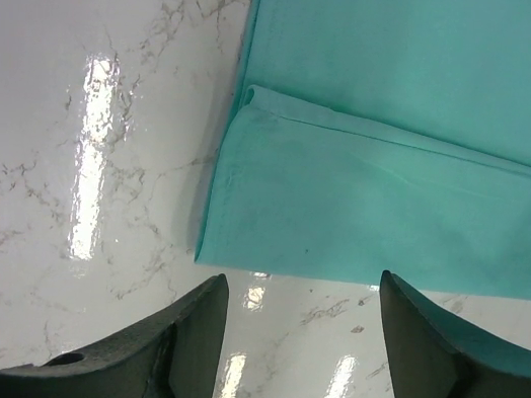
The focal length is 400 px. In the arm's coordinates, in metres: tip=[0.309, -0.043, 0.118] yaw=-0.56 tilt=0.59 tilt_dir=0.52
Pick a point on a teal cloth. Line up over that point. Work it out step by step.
Teal cloth: pixel (328, 194)
Spot straight below the gripper: (252, 203)
Offset right in the image ≈ 0.051 m
Offset up in the image ≈ 0.000 m
Image right, in the arm's axes = (cos(yaw), sin(yaw)) = (cos(-0.56), sin(-0.56)) = (0.847, -0.531)
Image up, in the arm's axes = (-sin(yaw), cos(yaw)) = (0.531, 0.847)
Move = offset right × image right + offset up × image up = 0.051 × (0.847, -0.531) + 0.000 × (0.531, 0.847) = (0.043, -0.027) m
Goal = tip + move = (0.309, -0.043) + (0.043, -0.027) = (0.352, -0.070) m
Distance to move = √(0.043² + (-0.027)²) = 0.051 m
Lined up before moving (within 0.02 m)? 0.051 ≥ 0.02, so no
